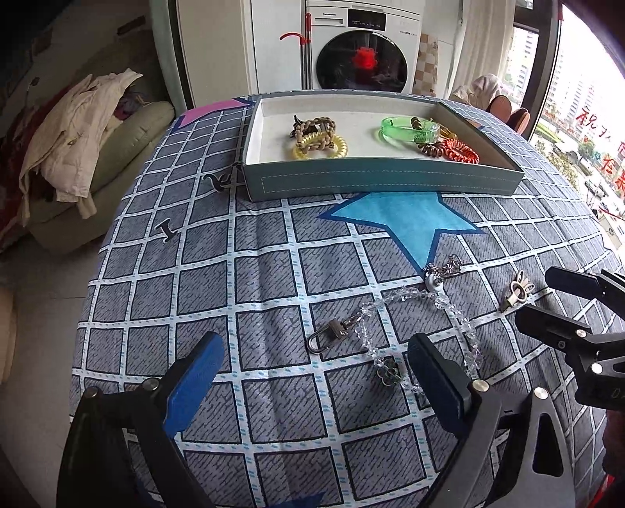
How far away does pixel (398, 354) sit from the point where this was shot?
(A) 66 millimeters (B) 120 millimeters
(B) 120 millimeters
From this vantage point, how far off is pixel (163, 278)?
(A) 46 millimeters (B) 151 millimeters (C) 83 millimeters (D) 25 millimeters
(B) 151 millimeters
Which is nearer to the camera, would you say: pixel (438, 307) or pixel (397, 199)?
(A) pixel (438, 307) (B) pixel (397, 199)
(A) pixel (438, 307)
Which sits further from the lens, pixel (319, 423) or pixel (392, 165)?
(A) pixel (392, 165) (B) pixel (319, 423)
(A) pixel (392, 165)
